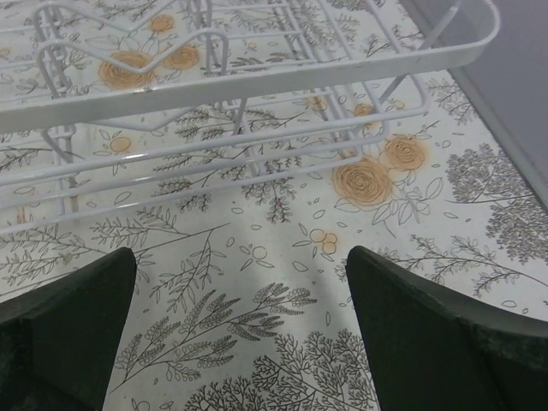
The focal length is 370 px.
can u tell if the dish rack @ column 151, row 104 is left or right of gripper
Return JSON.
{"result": "left"}
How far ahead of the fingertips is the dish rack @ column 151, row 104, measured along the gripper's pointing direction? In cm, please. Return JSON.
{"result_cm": 1.7}
